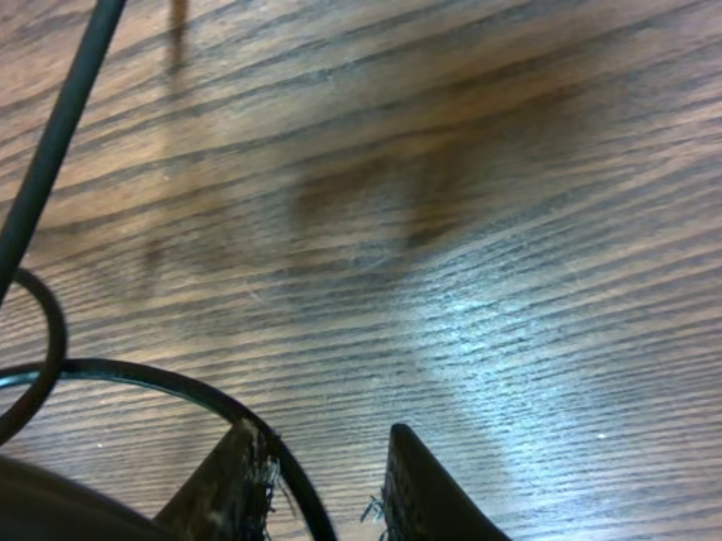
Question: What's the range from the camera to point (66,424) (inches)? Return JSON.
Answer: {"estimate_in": 6.3}

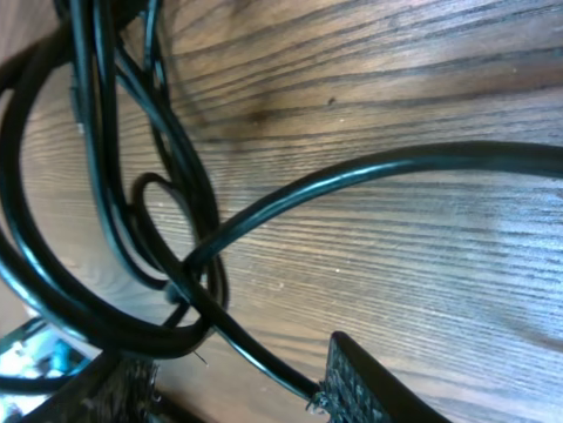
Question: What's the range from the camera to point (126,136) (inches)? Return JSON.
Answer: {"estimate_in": 9.1}

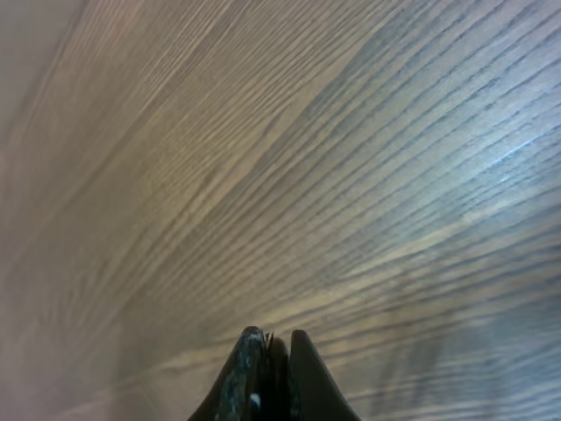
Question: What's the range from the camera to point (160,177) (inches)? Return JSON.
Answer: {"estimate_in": 13.4}

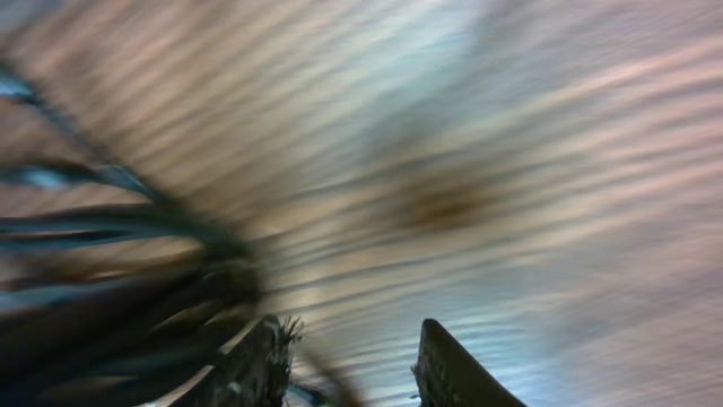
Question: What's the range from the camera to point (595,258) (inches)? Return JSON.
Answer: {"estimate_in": 5.0}

